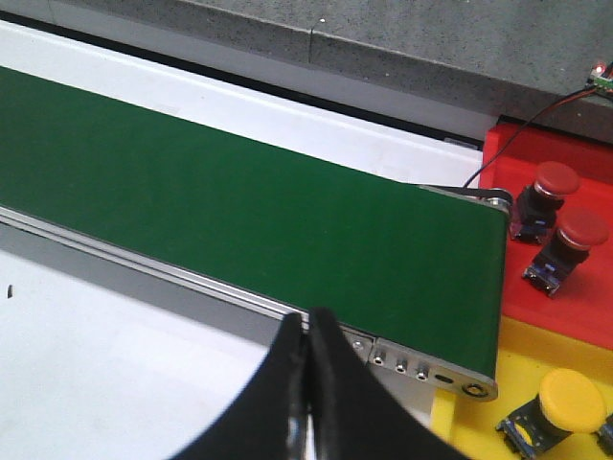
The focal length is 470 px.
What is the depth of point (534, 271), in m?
0.412
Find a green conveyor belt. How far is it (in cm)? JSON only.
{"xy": [307, 232], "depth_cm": 36.0}
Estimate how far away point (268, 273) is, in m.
0.334
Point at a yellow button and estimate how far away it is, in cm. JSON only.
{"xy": [573, 406], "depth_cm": 27.6}
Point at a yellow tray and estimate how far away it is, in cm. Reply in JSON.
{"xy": [531, 350], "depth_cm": 37.4}
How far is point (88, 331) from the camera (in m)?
0.373
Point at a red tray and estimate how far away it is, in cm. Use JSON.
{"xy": [579, 310], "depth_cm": 40.8}
